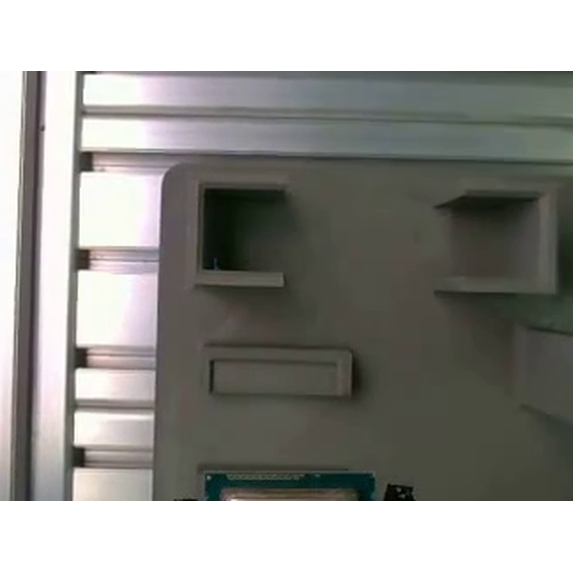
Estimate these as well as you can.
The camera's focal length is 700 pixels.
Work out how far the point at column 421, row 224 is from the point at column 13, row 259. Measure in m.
approx. 0.165 meters
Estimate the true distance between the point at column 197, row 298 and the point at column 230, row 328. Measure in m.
approx. 0.018 meters
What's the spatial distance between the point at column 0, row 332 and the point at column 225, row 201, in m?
approx. 0.106 meters
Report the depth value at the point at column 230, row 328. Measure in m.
approx. 0.278 meters
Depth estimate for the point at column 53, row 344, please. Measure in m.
approx. 0.281 meters
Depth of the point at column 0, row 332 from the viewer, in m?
approx. 0.279 meters
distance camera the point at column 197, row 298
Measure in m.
approx. 0.277 meters
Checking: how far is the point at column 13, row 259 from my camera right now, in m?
approx. 0.278 meters
